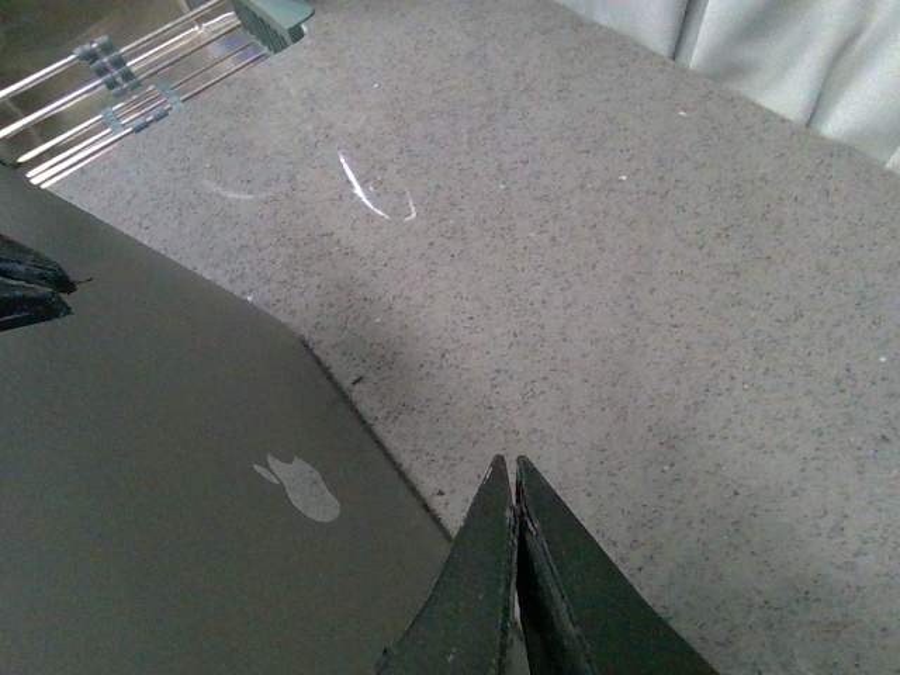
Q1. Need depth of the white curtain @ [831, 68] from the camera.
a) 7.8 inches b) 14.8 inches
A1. b) 14.8 inches

